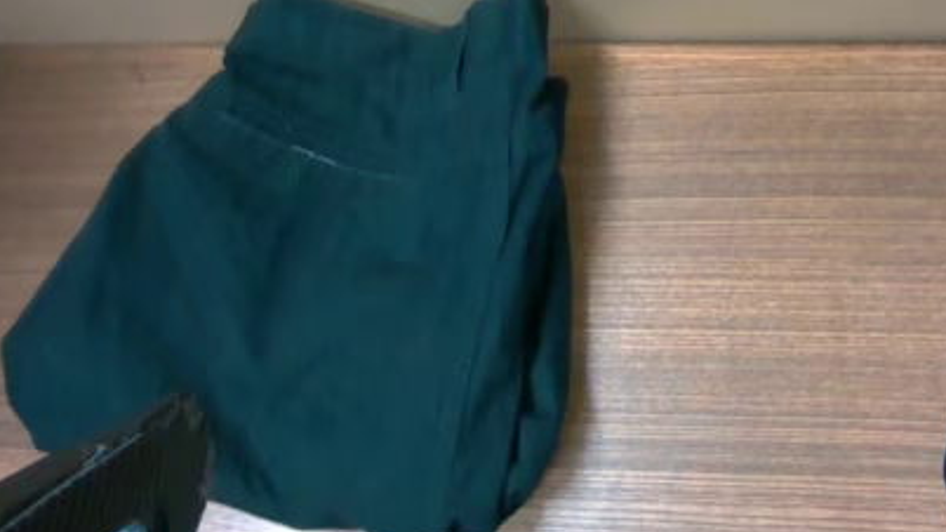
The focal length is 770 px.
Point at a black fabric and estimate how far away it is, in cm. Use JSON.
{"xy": [309, 276], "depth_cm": 39.8}
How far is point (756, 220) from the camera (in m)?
0.407
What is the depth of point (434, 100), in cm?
43.2
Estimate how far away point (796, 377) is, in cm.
36.4
